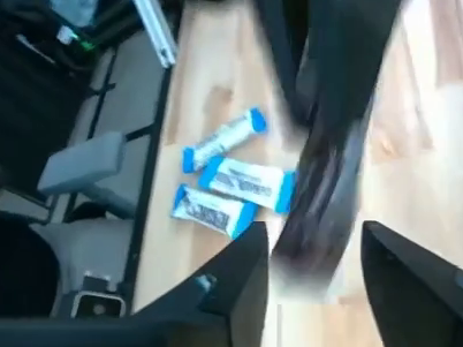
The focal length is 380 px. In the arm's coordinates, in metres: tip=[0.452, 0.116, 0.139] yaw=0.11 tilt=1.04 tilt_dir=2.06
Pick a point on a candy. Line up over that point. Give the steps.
Candy: at (319, 191)
Going straight down, the gripper lands at: (437, 322)
Gap right in the picture ≈ 0.000 m
Gap up in the picture ≈ 0.016 m
Picture right, in the arm's axes = (cos(yaw), sin(yaw)) = (cos(0.11), sin(0.11)) = (0.994, 0.110)
Picture up, in the arm's axes = (-sin(yaw), cos(yaw)) = (-0.110, 0.994)
Move = gap right · picture right + gap up · picture up = 0.000 · (0.994, 0.110) + 0.016 · (-0.110, 0.994) = (-0.002, 0.016) m
New position = tip + move = (0.452, 0.116) + (-0.002, 0.016) = (0.450, 0.132) m
Distance to move = √((-0.002)² + 0.016²) = 0.016 m
Already lined up (within 0.02 m)? 0.016 < 0.02, so yes
